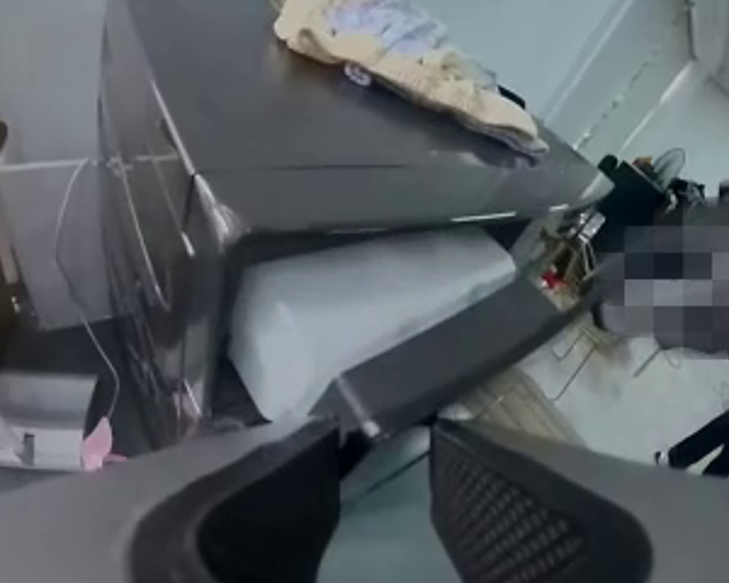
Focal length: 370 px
Distance from camera: which is greater, the spot at [295, 178] or the spot at [647, 15]?
spot at [647, 15]
Seen from the camera, which is farther off, the spot at [460, 23] or the spot at [618, 108]?
spot at [618, 108]
The spot at [74, 1] and the spot at [178, 251]: which one is nearer to the camera?
spot at [178, 251]
distance from the spot at [295, 178] to the spot at [125, 64], in cm?
19.4
At what distance from the camera does the spot at [125, 64] appear, in cm?
20.6
